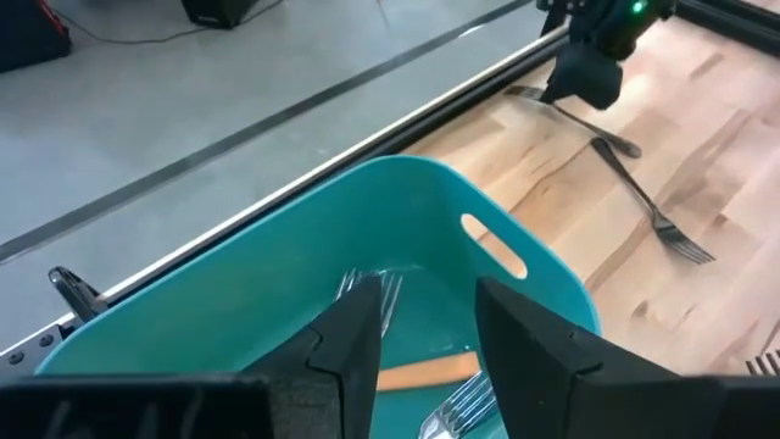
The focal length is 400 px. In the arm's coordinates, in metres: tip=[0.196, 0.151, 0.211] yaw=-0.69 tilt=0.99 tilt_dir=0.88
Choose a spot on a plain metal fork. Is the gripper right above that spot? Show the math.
Plain metal fork: at (467, 409)
Where the gripper would land: (409, 430)
Offset right in the picture ≈ 0.042 m
Offset up in the picture ≈ 0.013 m
Picture right, in the arm's axes = (cos(yaw), sin(yaw)) = (cos(-0.69), sin(-0.69)) = (0.771, -0.637)
Picture up, in the arm's axes = (-sin(yaw), cos(yaw)) = (0.637, 0.771)
Move = offset right * picture right + offset up * picture up = 0.042 * (0.771, -0.637) + 0.013 * (0.637, 0.771) = (0.041, -0.017) m
Goal = tip + move = (0.196, 0.151) + (0.041, -0.017) = (0.237, 0.134) m
Distance to move = sqrt(0.041^2 + (-0.017)^2) = 0.044 m
Lined up (within 0.02 m)? 0.044 >= 0.02, so no
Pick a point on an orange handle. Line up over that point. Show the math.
Orange handle: at (447, 370)
Where the gripper would land: (409, 430)
Offset right in the picture ≈ 0.029 m
Offset up in the picture ≈ 0.038 m
Picture right, in the arm's axes = (cos(yaw), sin(yaw)) = (cos(-0.69), sin(-0.69)) = (0.771, -0.637)
Picture up, in the arm's axes = (-sin(yaw), cos(yaw)) = (0.637, 0.771)
Move = offset right * picture right + offset up * picture up = 0.029 * (0.771, -0.637) + 0.038 * (0.637, 0.771) = (0.047, 0.011) m
Goal = tip + move = (0.196, 0.151) + (0.047, 0.011) = (0.243, 0.162) m
Distance to move = sqrt(0.047^2 + 0.011^2) = 0.048 m
Lined up before the move (within 0.02 m)? 0.048 >= 0.02, so no
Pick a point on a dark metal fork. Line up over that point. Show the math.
Dark metal fork: at (670, 233)
Where the gripper would land: (409, 430)
Offset right in the picture ≈ 0.258 m
Offset up in the picture ≈ 0.171 m
Picture right, in the arm's axes = (cos(yaw), sin(yaw)) = (cos(-0.69), sin(-0.69)) = (0.771, -0.637)
Picture up, in the arm's axes = (-sin(yaw), cos(yaw)) = (0.637, 0.771)
Move = offset right * picture right + offset up * picture up = 0.258 * (0.771, -0.637) + 0.171 * (0.637, 0.771) = (0.308, -0.033) m
Goal = tip + move = (0.196, 0.151) + (0.308, -0.033) = (0.504, 0.118) m
Distance to move = sqrt(0.308^2 + (-0.033)^2) = 0.310 m
Lined up before the move (within 0.02 m)? 0.310 >= 0.02, so no
